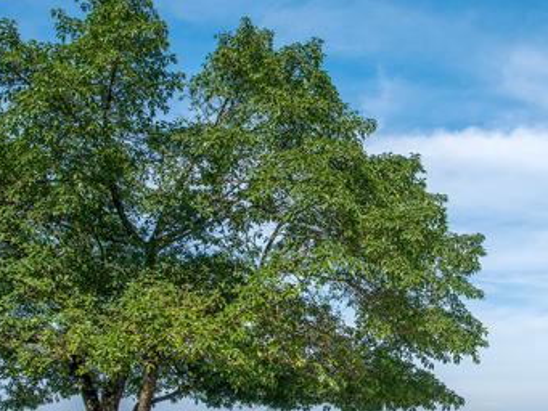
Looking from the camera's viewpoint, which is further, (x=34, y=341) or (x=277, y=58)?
(x=277, y=58)

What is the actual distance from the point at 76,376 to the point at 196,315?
5582 mm

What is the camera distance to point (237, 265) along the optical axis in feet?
60.0

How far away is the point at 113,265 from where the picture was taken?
57.1 feet

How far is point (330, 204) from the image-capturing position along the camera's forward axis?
1633cm

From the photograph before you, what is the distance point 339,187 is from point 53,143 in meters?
6.55

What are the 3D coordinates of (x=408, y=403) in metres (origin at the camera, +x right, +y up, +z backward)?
(3.86, -5.67, -19.95)

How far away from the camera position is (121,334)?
47.6 ft

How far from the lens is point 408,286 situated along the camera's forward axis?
649 inches

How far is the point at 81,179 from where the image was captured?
53.6ft

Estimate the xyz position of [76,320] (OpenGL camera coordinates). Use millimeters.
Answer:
(-4156, -2427, -15188)

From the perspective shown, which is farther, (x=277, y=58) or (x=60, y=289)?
(x=277, y=58)

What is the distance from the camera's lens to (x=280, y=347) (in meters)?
16.1

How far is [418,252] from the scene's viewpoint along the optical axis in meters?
17.5

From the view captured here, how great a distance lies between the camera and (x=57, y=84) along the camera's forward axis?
16.3m

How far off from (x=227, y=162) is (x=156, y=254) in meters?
3.40

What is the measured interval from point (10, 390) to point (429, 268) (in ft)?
42.2

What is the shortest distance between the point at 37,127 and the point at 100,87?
193 cm

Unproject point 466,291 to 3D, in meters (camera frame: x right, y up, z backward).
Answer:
(5.30, -2.36, -19.14)

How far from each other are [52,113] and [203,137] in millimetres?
3499
